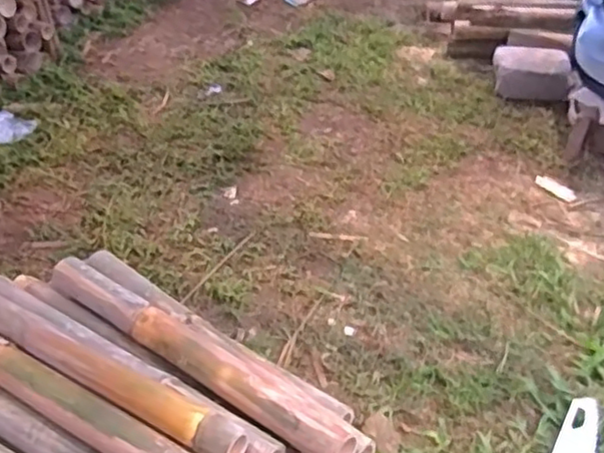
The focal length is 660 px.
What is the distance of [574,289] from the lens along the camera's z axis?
4.145 feet

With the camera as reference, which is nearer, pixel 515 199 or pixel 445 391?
pixel 445 391

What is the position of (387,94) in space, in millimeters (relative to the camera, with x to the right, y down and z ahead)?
(268, -410, 2075)

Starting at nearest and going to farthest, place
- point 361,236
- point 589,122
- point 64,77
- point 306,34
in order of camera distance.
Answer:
point 361,236 < point 589,122 < point 64,77 < point 306,34

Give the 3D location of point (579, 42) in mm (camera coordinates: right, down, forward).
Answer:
(639, -422, 1522)

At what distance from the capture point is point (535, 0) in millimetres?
2136

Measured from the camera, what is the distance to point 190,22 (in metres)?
2.561

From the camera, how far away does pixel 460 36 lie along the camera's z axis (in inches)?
88.04

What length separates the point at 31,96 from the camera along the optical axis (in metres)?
2.109

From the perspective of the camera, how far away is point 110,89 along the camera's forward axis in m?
2.151

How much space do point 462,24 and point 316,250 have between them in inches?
46.72

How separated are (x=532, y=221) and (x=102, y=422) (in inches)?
40.35

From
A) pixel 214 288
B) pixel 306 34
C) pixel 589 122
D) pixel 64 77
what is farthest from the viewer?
pixel 306 34

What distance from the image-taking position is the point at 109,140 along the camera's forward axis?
1853 millimetres

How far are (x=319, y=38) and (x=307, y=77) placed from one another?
12.74 inches

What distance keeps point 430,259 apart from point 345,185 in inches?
13.32

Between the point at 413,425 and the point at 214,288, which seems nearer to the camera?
the point at 413,425

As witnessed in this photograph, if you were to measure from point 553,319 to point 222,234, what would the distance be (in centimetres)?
70.3

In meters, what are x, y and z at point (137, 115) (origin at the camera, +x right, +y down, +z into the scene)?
(-0.484, -0.327, 1.977)

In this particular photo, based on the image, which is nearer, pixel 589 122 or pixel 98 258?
pixel 98 258

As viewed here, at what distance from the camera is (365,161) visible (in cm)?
173.5

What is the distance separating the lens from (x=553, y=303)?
4.052 ft

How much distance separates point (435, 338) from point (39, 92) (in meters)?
1.567
